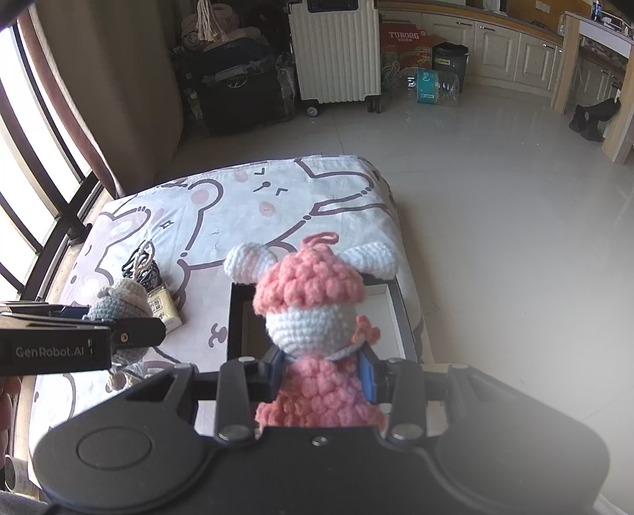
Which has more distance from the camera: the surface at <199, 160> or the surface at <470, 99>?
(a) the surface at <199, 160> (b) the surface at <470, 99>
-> (b)
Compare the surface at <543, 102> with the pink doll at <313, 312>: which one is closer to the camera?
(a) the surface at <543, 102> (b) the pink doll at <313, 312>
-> (b)
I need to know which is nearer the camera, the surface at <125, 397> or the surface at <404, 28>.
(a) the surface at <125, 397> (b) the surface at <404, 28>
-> (a)
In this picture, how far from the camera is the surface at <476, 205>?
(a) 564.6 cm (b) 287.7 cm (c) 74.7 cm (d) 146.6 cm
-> (c)
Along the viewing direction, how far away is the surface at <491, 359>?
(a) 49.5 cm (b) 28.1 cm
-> (a)
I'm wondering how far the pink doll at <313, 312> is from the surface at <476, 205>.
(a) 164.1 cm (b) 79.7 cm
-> (b)
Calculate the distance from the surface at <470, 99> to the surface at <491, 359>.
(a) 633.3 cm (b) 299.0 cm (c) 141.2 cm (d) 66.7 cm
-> (c)
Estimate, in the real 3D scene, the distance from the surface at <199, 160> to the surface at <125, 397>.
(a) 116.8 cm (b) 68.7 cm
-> (a)
